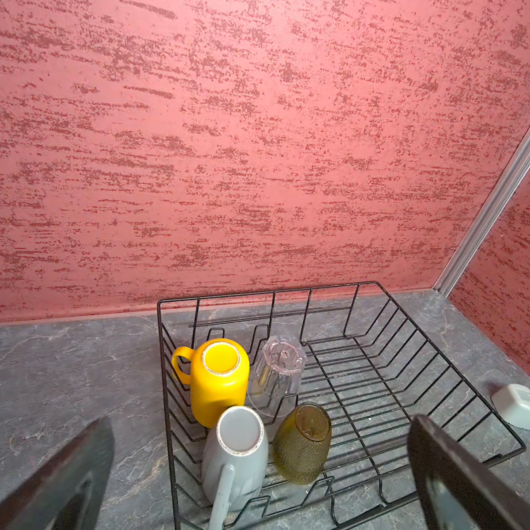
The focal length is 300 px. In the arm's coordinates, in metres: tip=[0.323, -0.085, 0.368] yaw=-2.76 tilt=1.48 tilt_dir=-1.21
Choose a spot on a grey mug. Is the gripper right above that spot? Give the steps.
Grey mug: at (234, 460)
Going straight down, the gripper lands: below the picture
Gap right in the picture ≈ 0.016 m
Gap up in the picture ≈ 0.102 m
Picture right, in the arm's axes = (cos(yaw), sin(yaw)) = (cos(-2.76), sin(-2.76)) = (-0.928, -0.372)
Picture up, in the arm's axes = (-sin(yaw), cos(yaw)) = (0.372, -0.928)
Move = gap right * picture right + gap up * picture up = 0.016 * (-0.928, -0.372) + 0.102 * (0.372, -0.928) = (0.023, -0.101) m
New position = tip + move = (0.323, -0.085) + (0.023, -0.101) = (0.346, -0.186) m
Distance to move = sqrt(0.023^2 + (-0.101)^2) = 0.104 m
Lined up (within 0.02 m)? 0.104 >= 0.02, so no
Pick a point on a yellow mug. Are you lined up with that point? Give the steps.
Yellow mug: at (217, 380)
Going straight down, the gripper lands: below the picture
Gap right in the picture ≈ -0.012 m
Gap up in the picture ≈ 0.190 m
Picture right, in the arm's axes = (cos(yaw), sin(yaw)) = (cos(-2.76), sin(-2.76)) = (-0.928, -0.372)
Picture up, in the arm's axes = (-sin(yaw), cos(yaw)) = (0.372, -0.928)
Move = gap right * picture right + gap up * picture up = -0.012 * (-0.928, -0.372) + 0.190 * (0.372, -0.928) = (0.082, -0.172) m
New position = tip + move = (0.323, -0.085) + (0.082, -0.172) = (0.405, -0.257) m
Distance to move = sqrt(0.082^2 + (-0.172)^2) = 0.191 m
Lined up (within 0.02 m)? 0.191 >= 0.02, so no
